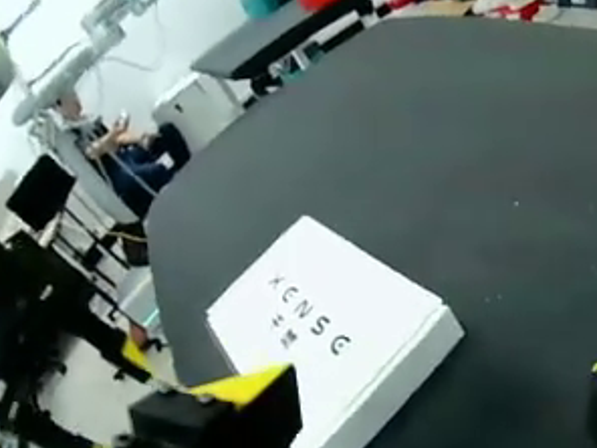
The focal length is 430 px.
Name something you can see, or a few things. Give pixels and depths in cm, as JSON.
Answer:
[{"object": "box", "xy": [335, 331], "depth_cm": 30.2}]

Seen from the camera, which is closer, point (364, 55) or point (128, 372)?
point (128, 372)

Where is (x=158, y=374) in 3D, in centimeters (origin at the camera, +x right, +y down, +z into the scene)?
(-70.1, 68.2, 183.9)

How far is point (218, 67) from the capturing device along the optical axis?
163.4 centimetres

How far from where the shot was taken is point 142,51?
2914mm

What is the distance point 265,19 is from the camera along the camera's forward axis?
6.783 ft

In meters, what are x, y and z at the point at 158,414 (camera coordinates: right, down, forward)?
(-0.032, 0.038, 0.078)

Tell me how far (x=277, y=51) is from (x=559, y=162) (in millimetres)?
1277

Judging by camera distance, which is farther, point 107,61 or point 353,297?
point 107,61

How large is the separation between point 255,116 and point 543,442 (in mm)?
816

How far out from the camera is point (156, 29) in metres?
2.879

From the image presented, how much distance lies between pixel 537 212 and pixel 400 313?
0.487 feet

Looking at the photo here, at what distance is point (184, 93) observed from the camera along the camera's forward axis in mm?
2808

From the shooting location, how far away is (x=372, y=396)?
0.255 meters

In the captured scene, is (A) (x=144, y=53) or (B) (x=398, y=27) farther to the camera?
(A) (x=144, y=53)

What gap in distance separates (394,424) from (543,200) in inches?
8.67

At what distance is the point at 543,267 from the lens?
0.893 feet

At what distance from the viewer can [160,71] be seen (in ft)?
9.937
